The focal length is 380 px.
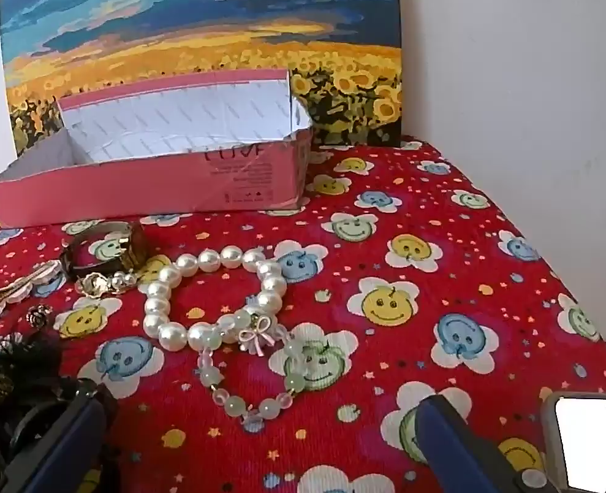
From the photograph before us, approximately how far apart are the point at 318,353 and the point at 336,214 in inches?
4.96

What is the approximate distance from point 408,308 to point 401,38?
32.9 cm

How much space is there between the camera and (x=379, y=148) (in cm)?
40.9

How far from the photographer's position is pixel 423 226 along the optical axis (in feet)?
0.838

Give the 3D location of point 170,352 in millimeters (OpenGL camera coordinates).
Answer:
(-60, -47, -158)

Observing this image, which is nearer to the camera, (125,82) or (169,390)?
(169,390)

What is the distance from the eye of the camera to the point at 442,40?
407mm

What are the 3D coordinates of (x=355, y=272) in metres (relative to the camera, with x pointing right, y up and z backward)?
(0.030, -0.014, -0.213)

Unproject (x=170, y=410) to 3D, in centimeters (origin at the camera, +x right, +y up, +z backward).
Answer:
(-5.2, -6.4, -13.1)

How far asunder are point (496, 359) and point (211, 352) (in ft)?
0.428

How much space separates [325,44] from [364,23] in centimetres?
5.1

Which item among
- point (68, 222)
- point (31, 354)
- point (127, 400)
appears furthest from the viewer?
point (68, 222)

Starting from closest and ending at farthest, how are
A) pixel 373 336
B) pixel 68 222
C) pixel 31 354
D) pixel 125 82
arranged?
pixel 31 354, pixel 373 336, pixel 68 222, pixel 125 82

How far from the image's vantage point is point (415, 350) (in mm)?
162

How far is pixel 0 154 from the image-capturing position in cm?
43.8

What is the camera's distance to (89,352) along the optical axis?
155mm

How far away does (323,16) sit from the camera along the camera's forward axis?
35.7 centimetres

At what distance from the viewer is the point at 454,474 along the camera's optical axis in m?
0.077

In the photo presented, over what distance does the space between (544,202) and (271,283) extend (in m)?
0.529

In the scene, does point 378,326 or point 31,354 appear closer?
point 31,354

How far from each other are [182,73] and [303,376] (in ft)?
1.190

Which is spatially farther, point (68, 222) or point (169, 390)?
point (68, 222)

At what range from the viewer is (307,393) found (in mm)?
142
